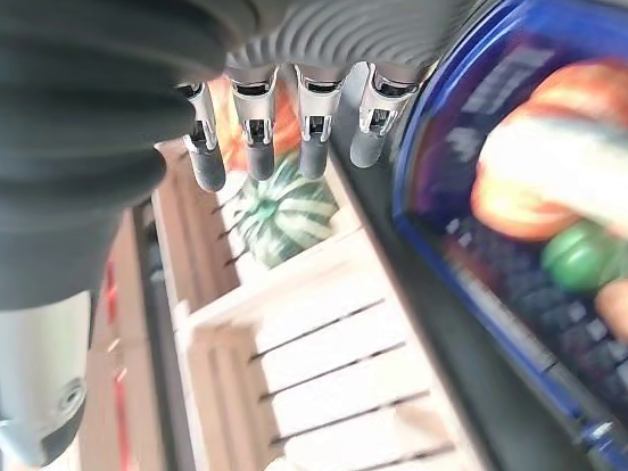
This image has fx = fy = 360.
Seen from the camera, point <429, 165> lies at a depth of five hundred thirty-nine millimetres.
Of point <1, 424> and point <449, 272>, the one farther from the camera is point <449, 272>.
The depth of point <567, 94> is four hundred fifty-one millimetres.
